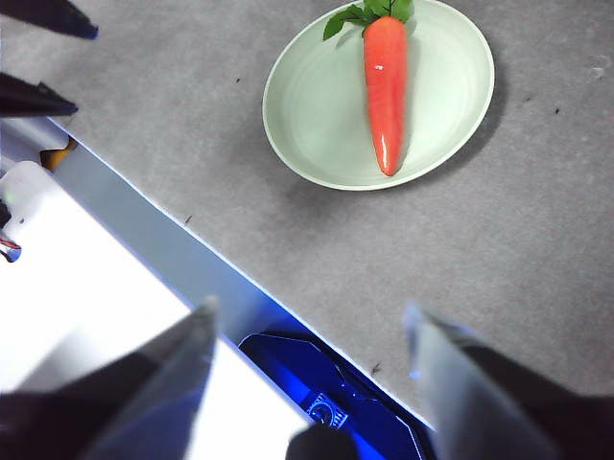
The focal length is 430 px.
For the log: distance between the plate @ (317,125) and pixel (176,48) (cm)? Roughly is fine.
Somewhere around 21 centimetres.
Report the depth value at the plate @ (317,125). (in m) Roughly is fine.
0.40 metres, roughly.
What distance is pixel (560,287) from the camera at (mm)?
Pixel (560,287) sits about 298 millimetres away.
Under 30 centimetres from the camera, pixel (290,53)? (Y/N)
N
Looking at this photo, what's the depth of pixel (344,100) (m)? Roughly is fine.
It's roughly 0.40 metres from the lens.
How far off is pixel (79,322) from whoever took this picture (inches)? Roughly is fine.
It's 16 inches away.
